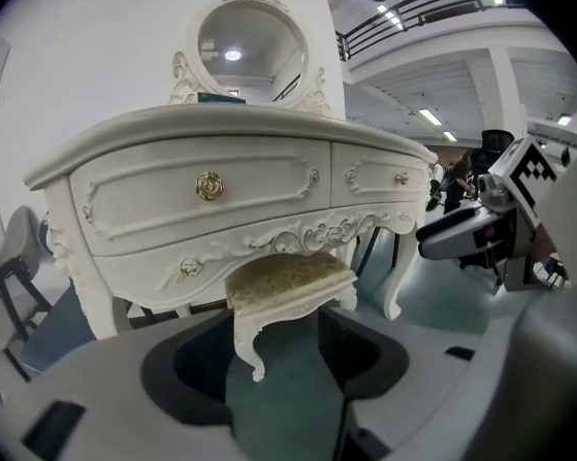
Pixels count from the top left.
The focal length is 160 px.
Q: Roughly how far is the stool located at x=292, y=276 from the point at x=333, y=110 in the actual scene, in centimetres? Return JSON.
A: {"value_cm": 73.2}
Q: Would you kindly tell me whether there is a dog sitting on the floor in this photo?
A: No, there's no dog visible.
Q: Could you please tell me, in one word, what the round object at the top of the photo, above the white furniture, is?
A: Mirror
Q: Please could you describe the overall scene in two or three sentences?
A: An ornate cream-white dressing table with carved decoration stands against a white wall, with a matching padded stool tucked beneath it. To the right is a large indoor space with ceiling lights, an upper-level railing and a robotic-looking device bearing a black-and-white checkered pattern. Dark and grey gripper parts fill the bottom edge of the view.
